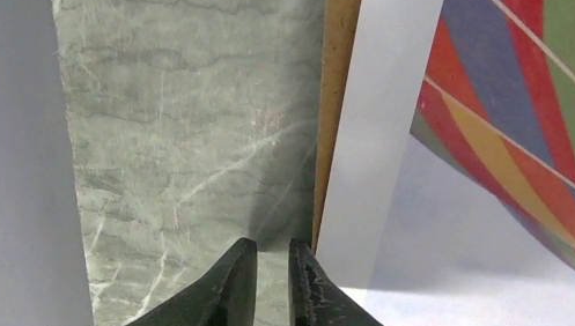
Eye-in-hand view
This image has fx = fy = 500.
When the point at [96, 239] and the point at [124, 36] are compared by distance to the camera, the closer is the point at [124, 36].
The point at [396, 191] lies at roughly 12.9 cm from the camera.
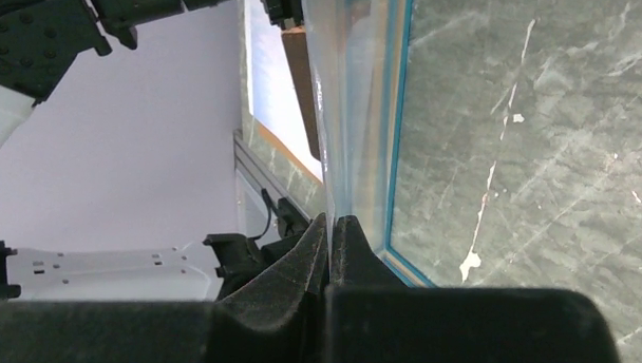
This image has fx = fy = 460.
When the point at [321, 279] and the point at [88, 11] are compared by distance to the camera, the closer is the point at [321, 279].
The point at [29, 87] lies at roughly 30.4 cm from the camera.
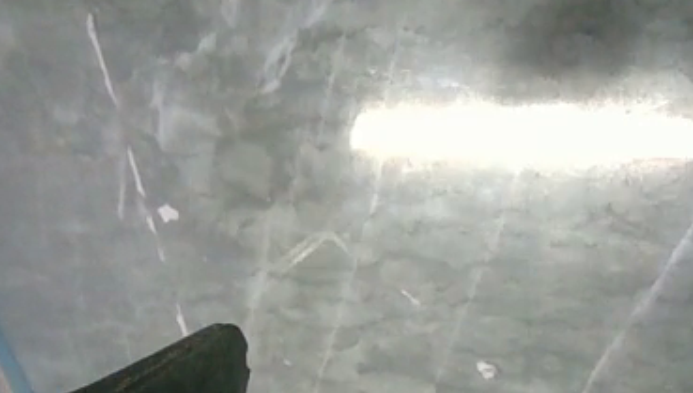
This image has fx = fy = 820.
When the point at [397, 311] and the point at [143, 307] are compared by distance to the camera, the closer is the point at [397, 311].
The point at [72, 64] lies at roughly 26.1 cm from the camera.
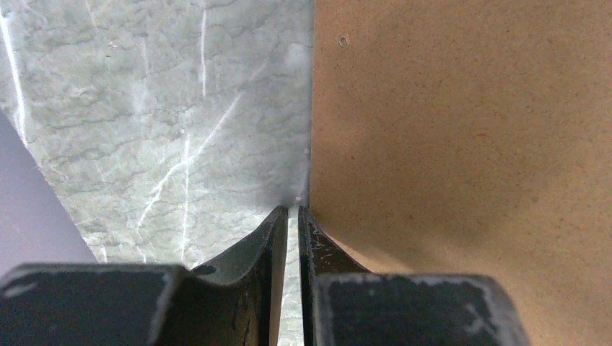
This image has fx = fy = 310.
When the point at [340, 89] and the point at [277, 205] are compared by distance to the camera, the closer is the point at [340, 89].
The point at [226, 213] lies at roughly 15.6 cm from the camera.
